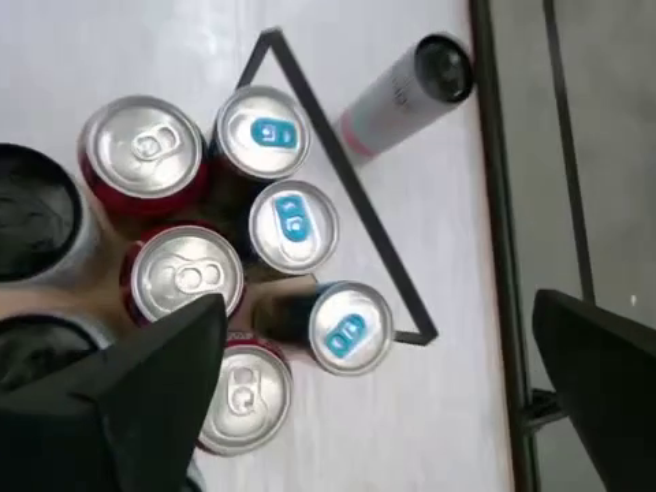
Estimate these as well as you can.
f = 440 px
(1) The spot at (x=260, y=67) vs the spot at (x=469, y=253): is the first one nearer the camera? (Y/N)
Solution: Y
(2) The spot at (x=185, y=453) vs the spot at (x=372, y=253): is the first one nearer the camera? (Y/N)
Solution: Y
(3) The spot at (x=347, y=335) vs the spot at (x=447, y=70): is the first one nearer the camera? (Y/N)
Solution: Y
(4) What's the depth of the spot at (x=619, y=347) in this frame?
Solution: 0.082 meters
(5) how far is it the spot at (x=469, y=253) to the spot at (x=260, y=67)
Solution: 0.335 meters
